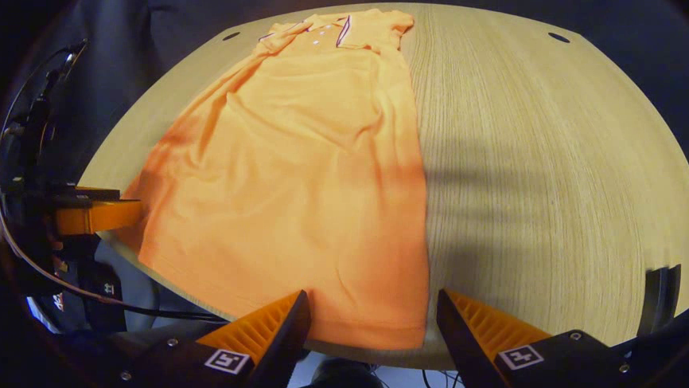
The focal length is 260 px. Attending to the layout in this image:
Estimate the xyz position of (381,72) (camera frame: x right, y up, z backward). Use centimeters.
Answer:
(3.7, 14.8, -24.3)

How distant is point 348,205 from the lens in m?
0.164

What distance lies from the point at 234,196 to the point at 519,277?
0.669 feet

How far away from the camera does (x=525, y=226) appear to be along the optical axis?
13.1cm

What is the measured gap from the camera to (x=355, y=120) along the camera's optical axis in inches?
8.10

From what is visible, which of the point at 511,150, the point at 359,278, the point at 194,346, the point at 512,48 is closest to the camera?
the point at 194,346

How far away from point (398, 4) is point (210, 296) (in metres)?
0.729

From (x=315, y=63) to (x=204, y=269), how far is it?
28.4cm

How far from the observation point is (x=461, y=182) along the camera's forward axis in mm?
159

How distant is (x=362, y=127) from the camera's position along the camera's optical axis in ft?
0.656

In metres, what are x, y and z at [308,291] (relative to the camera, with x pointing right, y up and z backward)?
(-0.022, -0.064, -0.140)

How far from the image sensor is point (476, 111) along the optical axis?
0.633ft

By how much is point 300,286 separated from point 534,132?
0.225 metres

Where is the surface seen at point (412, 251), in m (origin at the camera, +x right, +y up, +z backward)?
(0.039, -0.038, -0.140)

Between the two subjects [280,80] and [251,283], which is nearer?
[251,283]

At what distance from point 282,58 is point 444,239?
338 mm

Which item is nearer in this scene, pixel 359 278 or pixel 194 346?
pixel 194 346

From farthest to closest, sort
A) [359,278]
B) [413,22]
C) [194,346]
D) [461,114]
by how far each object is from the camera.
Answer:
1. [413,22]
2. [461,114]
3. [359,278]
4. [194,346]

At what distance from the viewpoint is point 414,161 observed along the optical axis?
17.3cm

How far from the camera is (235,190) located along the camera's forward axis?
0.187m

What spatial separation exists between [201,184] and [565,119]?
347 millimetres

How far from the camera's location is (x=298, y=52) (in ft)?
1.044

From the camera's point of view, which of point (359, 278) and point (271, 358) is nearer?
point (271, 358)
